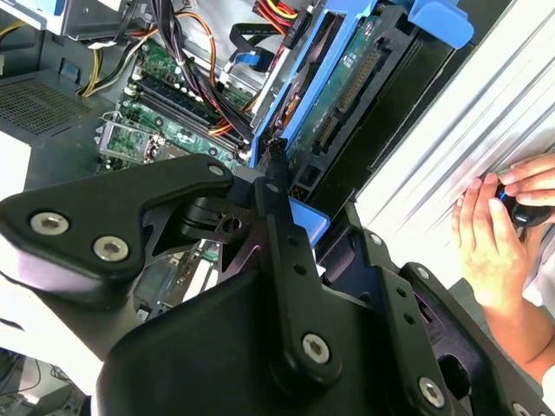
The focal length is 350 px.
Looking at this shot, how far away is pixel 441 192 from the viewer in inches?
17.93

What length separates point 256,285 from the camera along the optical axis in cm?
8.0

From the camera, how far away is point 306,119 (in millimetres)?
142

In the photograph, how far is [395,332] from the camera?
78 mm

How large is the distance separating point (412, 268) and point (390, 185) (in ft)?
1.177

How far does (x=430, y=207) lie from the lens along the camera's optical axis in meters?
0.468

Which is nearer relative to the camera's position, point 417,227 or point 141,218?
point 141,218

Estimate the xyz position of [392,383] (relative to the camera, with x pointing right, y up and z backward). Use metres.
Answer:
(0.023, -0.036, -0.069)

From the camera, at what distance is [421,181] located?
0.450m

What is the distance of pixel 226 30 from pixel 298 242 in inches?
14.21

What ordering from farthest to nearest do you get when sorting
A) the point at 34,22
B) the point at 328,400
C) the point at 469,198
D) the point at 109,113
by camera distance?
1. the point at 469,198
2. the point at 109,113
3. the point at 34,22
4. the point at 328,400

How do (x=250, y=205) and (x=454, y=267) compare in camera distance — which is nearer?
(x=250, y=205)

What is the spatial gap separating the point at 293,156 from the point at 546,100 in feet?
1.314

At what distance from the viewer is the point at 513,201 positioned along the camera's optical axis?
0.407 metres

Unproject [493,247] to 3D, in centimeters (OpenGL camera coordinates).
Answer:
(27.0, -5.1, -42.2)

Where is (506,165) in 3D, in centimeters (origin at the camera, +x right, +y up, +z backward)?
(28.9, 5.1, -42.9)

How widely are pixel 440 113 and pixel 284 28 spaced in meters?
0.260

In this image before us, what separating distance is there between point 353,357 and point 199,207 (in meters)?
0.060

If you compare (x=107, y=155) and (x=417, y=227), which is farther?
(x=417, y=227)

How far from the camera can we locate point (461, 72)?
0.380 m

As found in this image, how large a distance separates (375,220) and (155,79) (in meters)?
0.338

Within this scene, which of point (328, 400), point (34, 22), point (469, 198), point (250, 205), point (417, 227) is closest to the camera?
point (328, 400)

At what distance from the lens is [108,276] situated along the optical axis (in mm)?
62
